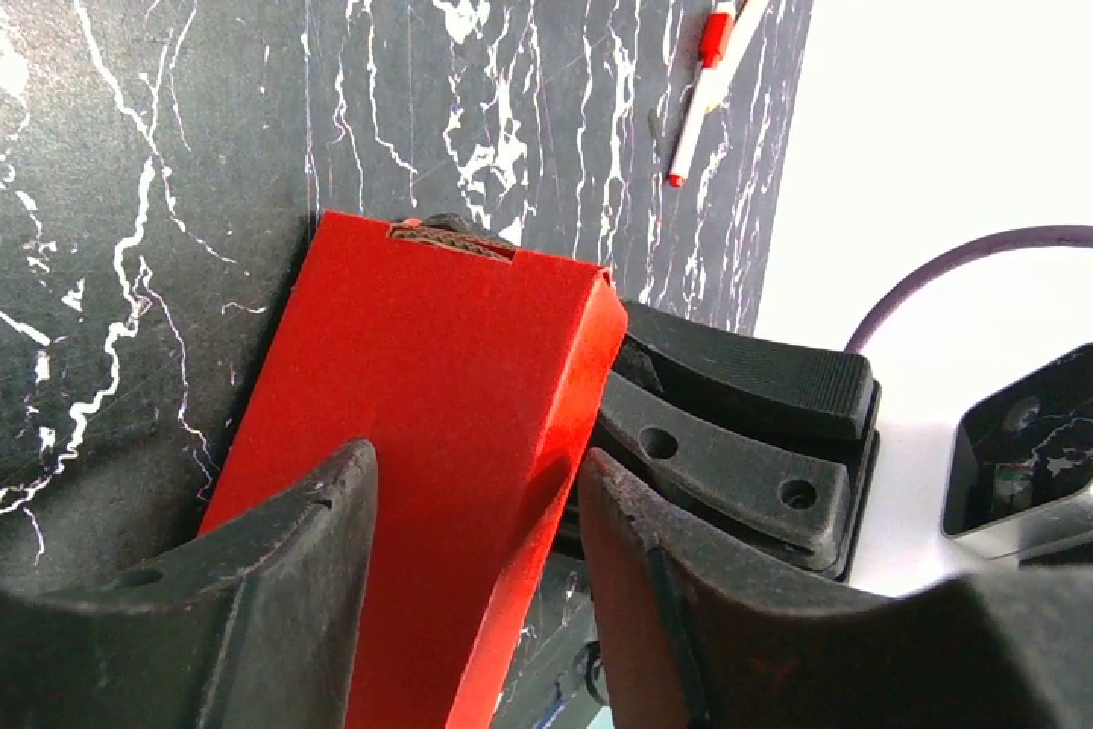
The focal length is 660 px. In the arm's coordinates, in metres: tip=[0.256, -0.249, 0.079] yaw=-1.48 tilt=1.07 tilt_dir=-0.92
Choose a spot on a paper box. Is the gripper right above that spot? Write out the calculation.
Paper box: pixel (448, 350)
Spot straight below the gripper: (475, 448)
Error right in the image ≈ 0.004 m
Error up in the image ≈ 0.021 m
Image right, in the arm's axes = (cos(yaw), sin(yaw)) = (cos(-1.48), sin(-1.48)) = (0.091, -0.996)
Image up, in the arm's axes = (-sin(yaw), cos(yaw)) = (0.996, 0.091)
Move = error right × image right + error up × image up = 0.004 × (0.091, -0.996) + 0.021 × (0.996, 0.091) = (0.021, -0.002) m
New position = tip + move = (0.256, -0.249) + (0.021, -0.002) = (0.277, -0.251) m
Length of the move = √(0.021² + (-0.002)²) = 0.021 m
Lined up (within 0.02 m)? 0.021 ≥ 0.02, so no
